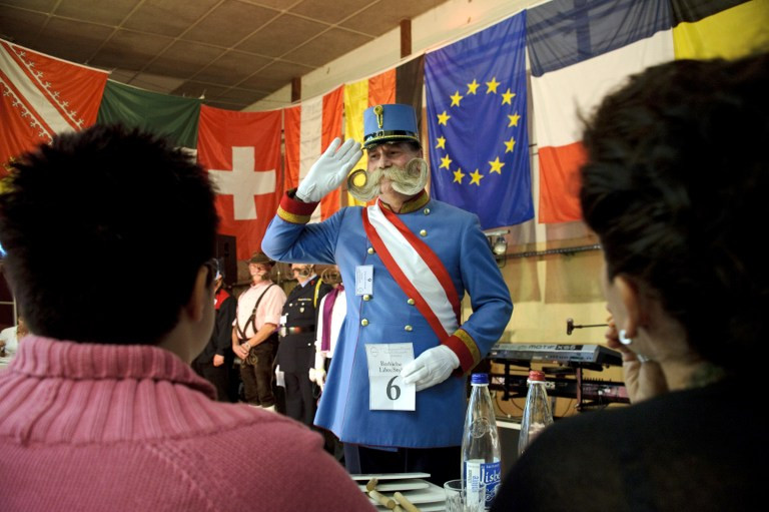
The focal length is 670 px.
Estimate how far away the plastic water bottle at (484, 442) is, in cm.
142.4
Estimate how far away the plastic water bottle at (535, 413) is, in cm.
140.7
